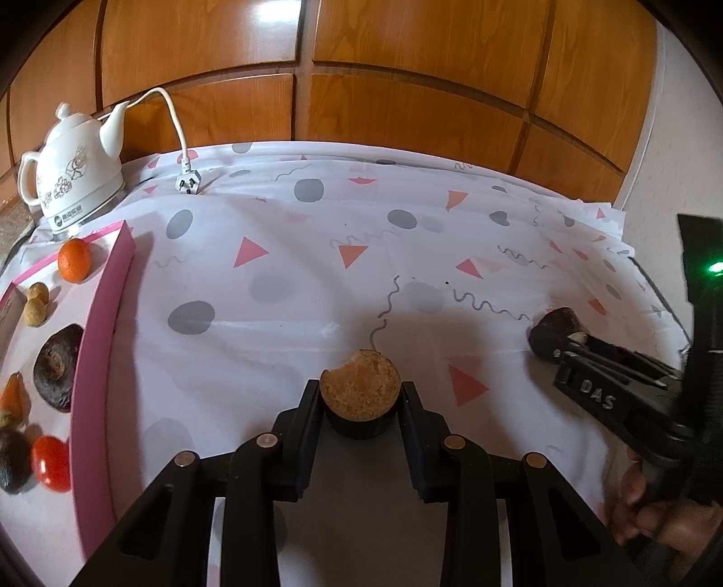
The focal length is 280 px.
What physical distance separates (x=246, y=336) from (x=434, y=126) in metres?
0.41

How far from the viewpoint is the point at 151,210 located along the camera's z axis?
0.21 m

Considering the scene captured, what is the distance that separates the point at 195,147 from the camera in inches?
11.87

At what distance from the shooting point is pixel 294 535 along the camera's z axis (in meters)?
0.08

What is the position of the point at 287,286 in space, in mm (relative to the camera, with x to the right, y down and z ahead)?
(-46, -18, 175)

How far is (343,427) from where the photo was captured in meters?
0.10

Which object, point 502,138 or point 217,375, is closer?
point 217,375

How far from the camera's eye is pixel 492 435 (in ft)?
0.40

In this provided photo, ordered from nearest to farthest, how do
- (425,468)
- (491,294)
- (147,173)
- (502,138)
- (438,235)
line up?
(425,468), (491,294), (438,235), (147,173), (502,138)

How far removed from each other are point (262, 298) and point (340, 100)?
0.34 meters

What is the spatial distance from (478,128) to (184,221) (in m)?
0.44

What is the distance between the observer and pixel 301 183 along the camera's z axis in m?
0.26

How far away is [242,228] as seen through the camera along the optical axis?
211 millimetres

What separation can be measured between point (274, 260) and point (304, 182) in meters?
0.12

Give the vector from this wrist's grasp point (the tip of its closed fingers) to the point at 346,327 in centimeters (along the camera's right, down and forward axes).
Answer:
(-0.7, -2.7, 3.0)

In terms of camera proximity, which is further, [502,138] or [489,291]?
[502,138]

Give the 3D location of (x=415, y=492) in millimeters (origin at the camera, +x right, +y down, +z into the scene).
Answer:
(24, 76, 99)

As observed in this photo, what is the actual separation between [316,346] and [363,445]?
0.194 feet

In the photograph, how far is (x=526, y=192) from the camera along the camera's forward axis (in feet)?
1.31

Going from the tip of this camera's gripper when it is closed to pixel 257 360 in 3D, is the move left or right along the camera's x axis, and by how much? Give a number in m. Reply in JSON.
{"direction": "left", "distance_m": 0.052}

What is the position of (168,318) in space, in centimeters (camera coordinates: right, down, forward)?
(-11.5, 0.2, 14.0)

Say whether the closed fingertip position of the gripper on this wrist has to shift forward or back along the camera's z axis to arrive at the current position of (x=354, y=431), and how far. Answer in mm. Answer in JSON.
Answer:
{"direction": "back", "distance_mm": 26}

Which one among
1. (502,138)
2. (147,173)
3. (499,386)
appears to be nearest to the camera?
(499,386)

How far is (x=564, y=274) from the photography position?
9.95 inches

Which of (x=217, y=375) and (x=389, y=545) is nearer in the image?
(x=389, y=545)

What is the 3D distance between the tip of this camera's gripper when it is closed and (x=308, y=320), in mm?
51

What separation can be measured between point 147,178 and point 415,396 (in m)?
0.48
